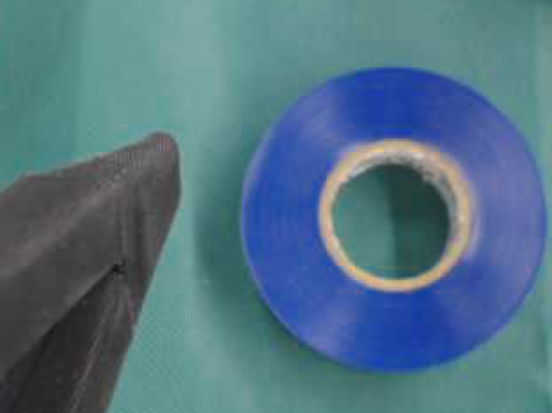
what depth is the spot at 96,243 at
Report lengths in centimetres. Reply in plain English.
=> Close to 13.3 centimetres.
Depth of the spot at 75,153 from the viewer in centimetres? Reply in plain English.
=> Depth: 29.1 centimetres.
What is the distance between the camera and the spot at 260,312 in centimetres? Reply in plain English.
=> 28.5 centimetres, roughly.
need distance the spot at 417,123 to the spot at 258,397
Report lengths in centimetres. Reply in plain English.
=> About 7.8 centimetres, straight-line.
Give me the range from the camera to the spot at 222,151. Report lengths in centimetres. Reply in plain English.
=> 29.1 centimetres, roughly.
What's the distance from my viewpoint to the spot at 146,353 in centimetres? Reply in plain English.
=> Looks like 28.3 centimetres.
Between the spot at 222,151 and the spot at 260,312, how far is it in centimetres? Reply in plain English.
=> They're about 4.2 centimetres apart.
